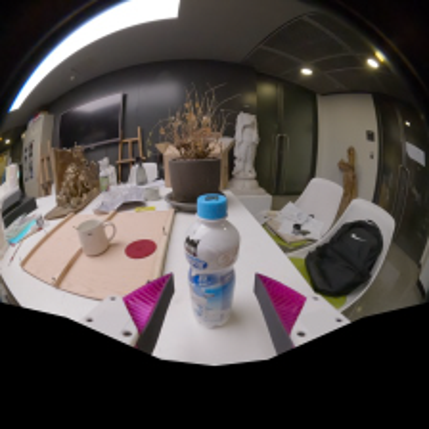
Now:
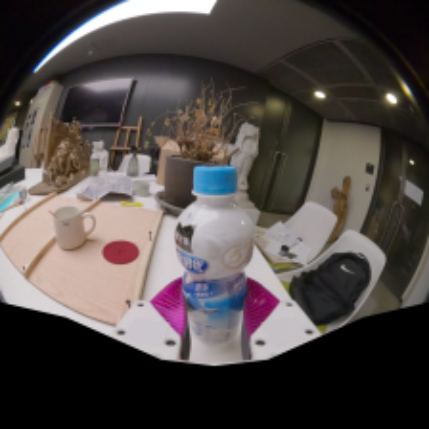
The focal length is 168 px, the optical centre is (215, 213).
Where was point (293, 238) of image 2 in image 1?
[305, 215]
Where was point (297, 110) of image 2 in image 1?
[289, 90]
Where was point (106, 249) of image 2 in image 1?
[128, 249]
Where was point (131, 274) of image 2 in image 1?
[151, 264]
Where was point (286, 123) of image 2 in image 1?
[281, 105]
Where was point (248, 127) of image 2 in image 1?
[244, 116]
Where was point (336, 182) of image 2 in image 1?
[341, 155]
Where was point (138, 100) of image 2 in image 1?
[133, 112]
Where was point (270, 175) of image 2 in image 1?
[276, 158]
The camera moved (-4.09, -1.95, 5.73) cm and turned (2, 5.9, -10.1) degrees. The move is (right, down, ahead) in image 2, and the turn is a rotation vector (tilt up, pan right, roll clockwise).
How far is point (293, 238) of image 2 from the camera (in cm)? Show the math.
Match in image 1: (305, 215)
Lens distortion: too large to triangulate
Depth by eye: about 122.6 cm
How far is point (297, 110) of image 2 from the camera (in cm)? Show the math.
Match in image 1: (289, 90)
Lens distortion: too large to triangulate
Depth by eye: about 284.3 cm
